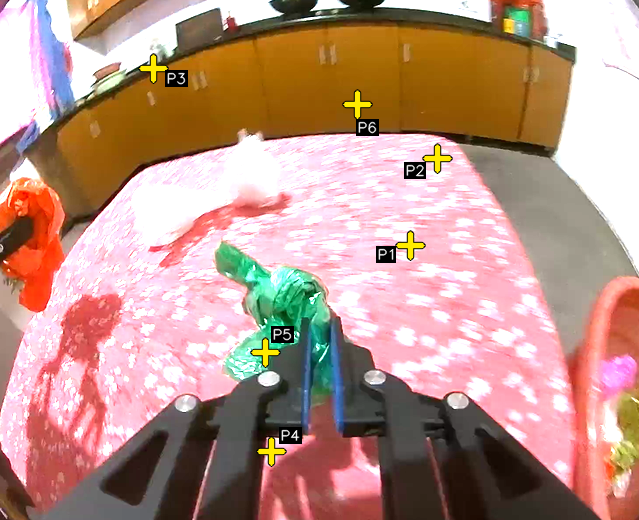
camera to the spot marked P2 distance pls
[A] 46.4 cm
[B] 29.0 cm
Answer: B
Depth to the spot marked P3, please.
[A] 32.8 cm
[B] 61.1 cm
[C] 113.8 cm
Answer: C
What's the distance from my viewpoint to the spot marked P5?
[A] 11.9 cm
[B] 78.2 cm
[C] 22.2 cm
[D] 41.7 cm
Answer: A
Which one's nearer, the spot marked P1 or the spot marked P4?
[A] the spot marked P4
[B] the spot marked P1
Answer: A
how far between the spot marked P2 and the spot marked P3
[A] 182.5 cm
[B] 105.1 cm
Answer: A
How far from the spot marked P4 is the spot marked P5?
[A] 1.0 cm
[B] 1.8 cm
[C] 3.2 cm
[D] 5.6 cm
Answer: D
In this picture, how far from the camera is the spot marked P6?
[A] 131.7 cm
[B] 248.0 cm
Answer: A
